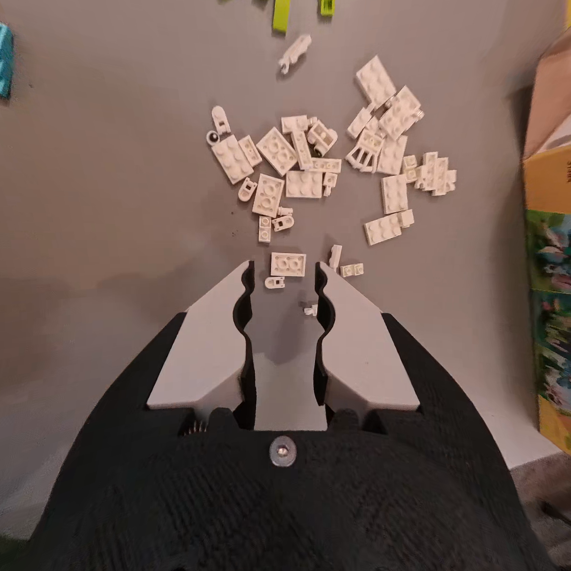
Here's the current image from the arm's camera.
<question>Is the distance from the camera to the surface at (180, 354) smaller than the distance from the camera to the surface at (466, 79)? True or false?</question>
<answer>true</answer>
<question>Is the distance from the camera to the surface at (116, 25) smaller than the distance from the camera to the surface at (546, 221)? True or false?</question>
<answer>true</answer>
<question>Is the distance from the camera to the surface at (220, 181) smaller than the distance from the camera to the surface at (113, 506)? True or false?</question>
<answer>false</answer>
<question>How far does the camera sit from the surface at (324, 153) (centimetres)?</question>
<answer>15.0 centimetres</answer>
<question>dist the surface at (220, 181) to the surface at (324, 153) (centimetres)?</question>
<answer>6.9 centimetres</answer>
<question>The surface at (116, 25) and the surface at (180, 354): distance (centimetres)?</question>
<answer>18.3 centimetres</answer>
